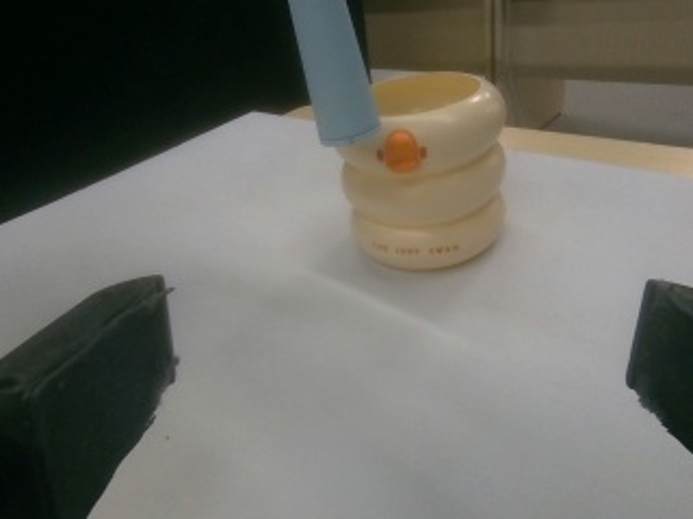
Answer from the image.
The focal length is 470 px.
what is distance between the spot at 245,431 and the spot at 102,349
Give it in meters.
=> That's roughly 0.171 meters.
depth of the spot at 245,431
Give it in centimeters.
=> About 22.3 centimeters.
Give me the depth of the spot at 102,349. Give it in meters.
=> 0.068 meters, roughly.
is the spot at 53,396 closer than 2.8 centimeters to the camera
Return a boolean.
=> false
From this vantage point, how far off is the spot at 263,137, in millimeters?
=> That's 573 millimeters.
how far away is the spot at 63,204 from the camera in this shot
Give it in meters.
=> The depth is 0.507 meters.
